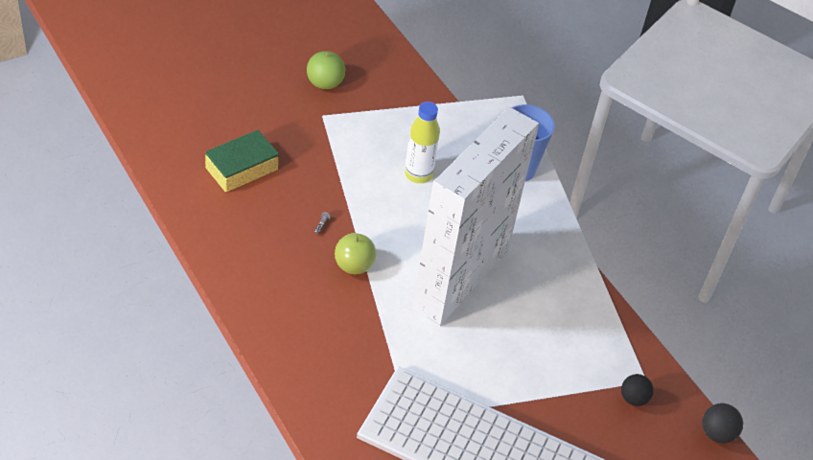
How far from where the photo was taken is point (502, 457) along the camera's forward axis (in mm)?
1745

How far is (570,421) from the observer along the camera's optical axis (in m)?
1.82

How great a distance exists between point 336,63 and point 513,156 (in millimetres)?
517

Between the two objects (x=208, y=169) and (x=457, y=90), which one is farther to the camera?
(x=457, y=90)

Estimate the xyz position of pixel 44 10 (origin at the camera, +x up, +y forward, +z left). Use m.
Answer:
(0.393, 2.281, 0.647)

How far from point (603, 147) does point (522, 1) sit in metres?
0.61

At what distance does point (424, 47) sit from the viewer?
354.5 centimetres

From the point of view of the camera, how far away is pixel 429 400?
179.8cm

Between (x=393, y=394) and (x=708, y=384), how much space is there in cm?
129.9

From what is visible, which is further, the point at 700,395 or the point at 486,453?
the point at 700,395

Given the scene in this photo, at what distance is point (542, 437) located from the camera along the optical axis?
177.2 centimetres

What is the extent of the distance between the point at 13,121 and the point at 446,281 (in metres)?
1.77

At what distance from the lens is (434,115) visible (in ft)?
6.53

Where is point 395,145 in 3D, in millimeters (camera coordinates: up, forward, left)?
(142, 2142, 19)

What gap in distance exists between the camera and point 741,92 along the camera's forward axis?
2848 millimetres

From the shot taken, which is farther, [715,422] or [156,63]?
[156,63]

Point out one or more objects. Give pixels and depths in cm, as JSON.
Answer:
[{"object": "box", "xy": [473, 215], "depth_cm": 175.6}, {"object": "bottle", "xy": [423, 145], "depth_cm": 202.2}]

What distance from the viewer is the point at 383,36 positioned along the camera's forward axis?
2.32 metres
